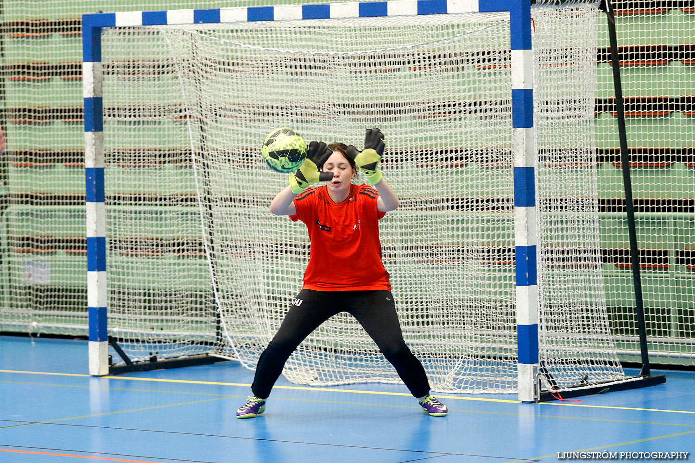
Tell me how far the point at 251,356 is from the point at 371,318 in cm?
502

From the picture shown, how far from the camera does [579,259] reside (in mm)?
14031

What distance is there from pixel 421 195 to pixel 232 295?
316 centimetres

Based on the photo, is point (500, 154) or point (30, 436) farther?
point (500, 154)

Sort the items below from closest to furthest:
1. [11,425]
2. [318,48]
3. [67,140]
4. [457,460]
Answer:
[457,460] < [11,425] < [318,48] < [67,140]

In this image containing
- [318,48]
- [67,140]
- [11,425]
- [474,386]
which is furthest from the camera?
[67,140]

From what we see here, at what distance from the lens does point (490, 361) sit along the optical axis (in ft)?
52.3

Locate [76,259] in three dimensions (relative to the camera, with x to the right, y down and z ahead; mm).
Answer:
(-2969, 302, 20719)

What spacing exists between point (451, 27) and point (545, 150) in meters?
3.24

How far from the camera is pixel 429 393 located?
1239cm

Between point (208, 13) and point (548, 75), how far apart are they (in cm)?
262

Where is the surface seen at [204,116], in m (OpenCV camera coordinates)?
(-1.22, -0.98, 16.17)

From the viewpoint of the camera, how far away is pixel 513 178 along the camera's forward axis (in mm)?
12695

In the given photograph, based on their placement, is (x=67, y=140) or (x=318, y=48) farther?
(x=67, y=140)

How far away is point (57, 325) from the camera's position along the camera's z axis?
19781 mm

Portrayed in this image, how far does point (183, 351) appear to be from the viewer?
17.7m

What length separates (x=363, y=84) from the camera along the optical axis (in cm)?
1539

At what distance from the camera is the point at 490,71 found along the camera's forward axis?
15156mm

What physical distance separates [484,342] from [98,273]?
10.4 ft

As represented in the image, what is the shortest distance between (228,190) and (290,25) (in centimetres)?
219

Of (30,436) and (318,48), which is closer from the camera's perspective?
(30,436)

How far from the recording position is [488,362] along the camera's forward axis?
16187mm

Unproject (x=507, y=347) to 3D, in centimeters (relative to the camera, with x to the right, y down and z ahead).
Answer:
(128, 93, 1515)
